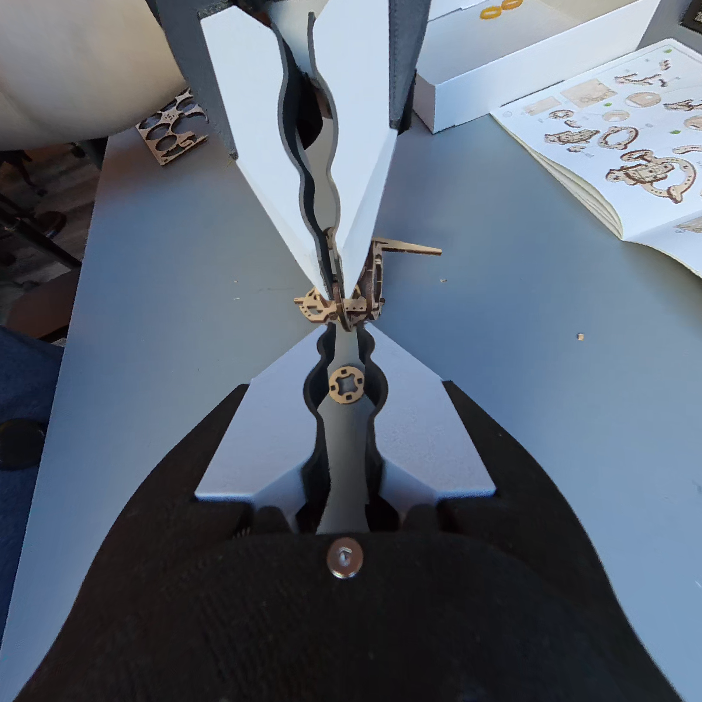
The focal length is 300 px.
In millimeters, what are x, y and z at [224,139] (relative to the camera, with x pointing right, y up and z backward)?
(-47, 79, -111)

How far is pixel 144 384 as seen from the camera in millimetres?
199

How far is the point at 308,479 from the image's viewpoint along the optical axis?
2.78 inches

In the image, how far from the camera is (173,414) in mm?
185

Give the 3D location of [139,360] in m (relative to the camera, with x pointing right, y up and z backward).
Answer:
(-0.148, -0.007, -0.209)

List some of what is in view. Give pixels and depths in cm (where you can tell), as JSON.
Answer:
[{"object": "open instruction booklet", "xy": [628, 150], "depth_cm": 18.6}, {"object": "assembly", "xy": [343, 309], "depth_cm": 14.4}, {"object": "round wooden ring disc", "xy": [346, 387]}, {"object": "punched-out wooden sheet", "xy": [172, 131], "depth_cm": 34.0}, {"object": "white box", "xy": [514, 73], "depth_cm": 22.2}]

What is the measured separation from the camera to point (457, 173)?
221 millimetres

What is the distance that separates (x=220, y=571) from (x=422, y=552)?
34 millimetres

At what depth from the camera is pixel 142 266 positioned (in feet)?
0.826

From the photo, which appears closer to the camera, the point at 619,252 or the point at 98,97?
the point at 619,252

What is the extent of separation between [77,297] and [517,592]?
0.340 metres

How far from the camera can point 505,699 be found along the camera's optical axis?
0.121ft

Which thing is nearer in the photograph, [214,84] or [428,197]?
[214,84]

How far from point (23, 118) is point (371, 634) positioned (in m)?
0.399

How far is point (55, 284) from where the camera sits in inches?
15.85

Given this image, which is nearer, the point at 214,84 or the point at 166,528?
the point at 166,528

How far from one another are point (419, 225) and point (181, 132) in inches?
12.42

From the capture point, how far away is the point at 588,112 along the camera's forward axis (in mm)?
216
